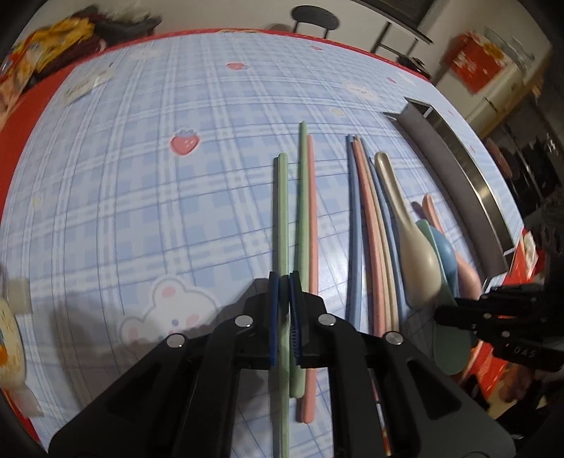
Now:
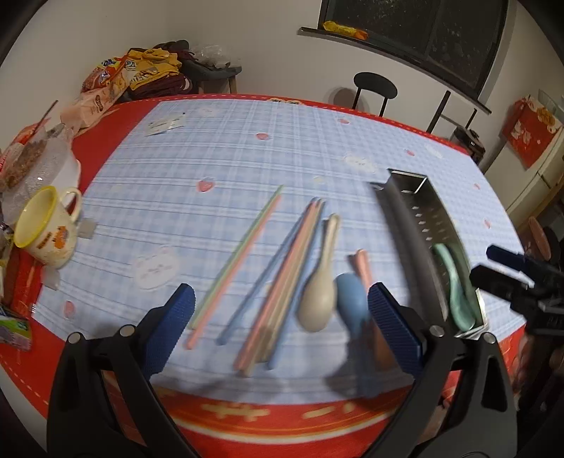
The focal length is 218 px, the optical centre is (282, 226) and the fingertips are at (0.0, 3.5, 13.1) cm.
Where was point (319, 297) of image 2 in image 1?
[426, 262]
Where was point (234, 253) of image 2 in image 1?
[298, 244]
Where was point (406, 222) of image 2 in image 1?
[441, 155]
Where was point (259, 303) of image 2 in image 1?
[366, 305]
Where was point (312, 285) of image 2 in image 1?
[410, 250]
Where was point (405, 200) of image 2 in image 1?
[434, 132]
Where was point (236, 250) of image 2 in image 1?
[298, 238]
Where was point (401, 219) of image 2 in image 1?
[432, 152]
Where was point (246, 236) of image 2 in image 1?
[301, 210]
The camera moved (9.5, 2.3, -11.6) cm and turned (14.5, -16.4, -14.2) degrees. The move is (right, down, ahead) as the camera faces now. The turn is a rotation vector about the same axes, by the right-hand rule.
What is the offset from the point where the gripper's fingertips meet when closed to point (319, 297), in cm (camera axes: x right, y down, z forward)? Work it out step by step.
In image 1: (426, 262)
Lens distortion: too large to triangulate
Estimated depth ≈ 20.6 cm
Right of the camera ≈ 3.7 cm
Down from the camera ≈ 7.1 cm
Offset = (right, down, depth) - fingertips = (3.7, 7.1, 20.6) - (0.0, 3.5, 13.1) = (3.7, 3.6, 7.5) cm
Between the fingers? no
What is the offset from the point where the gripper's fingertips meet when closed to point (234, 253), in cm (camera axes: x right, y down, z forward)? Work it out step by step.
In image 1: (298, 244)
Lens distortion: small
Corrected for the turn = (298, 244) rotated by (-14.5, 16.4, 14.2) degrees = (353, 317)
Shift in x = 353 - 234 = 119 px
Pixels from centre = 353 - 282 = 71 px
Depth = (focal length · move right - pixels from centre · move ahead) / shift = (218 · 9.5 - 71 · (-11.6)) / 119 = (2071 - (-823.6)) / 119 = 2894.6 / 119 = 24.3 cm
Right of the camera = (x - centre x) · depth / focal length = (234 - 282) · 24.3 / 218 = -5.4 cm
Down from the camera = (y - centre y) · depth / focal length = (253 - 226) · 24.3 / 218 = 3.0 cm
Offset = (right, down, depth) - fingertips = (-5.4, 3.0, 24.3) - (0.0, 3.5, 13.1) = (-5.4, -0.5, 11.2) cm
Between the fingers? no
